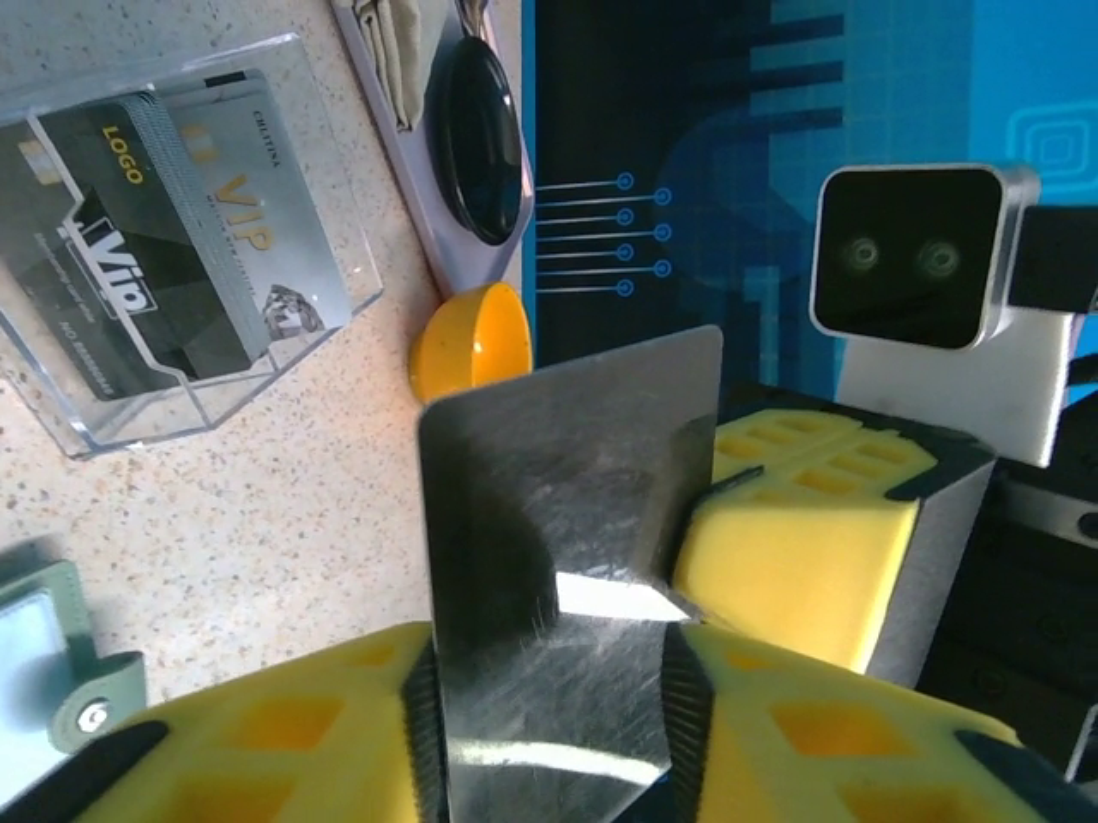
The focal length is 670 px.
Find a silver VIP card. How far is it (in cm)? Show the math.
Position in the image: (227, 119)
Edge pixels: (210, 80), (311, 331)
Span in pixels = √((311 - 210)² + (331 - 80)²) = 271 px
True span ≈ 9.1 cm
Depth = focal length × true span / span in pixels = 670 × 9.1 / 271 = 22.5 cm
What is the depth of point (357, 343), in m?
0.386
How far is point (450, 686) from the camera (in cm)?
8.2
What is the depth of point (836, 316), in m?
0.168
